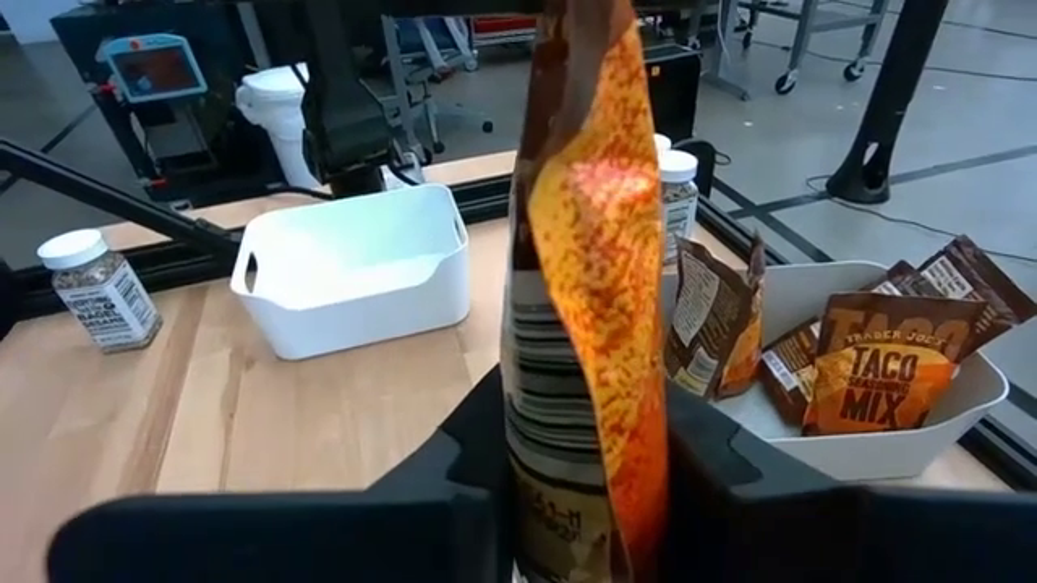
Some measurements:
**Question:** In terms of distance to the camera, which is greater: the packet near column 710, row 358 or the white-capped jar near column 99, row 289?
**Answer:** The white-capped jar is the farther one.

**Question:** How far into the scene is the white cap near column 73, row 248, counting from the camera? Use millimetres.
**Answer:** 421 mm or so.

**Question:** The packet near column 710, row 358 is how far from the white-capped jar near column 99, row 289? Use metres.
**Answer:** Close to 0.49 m.

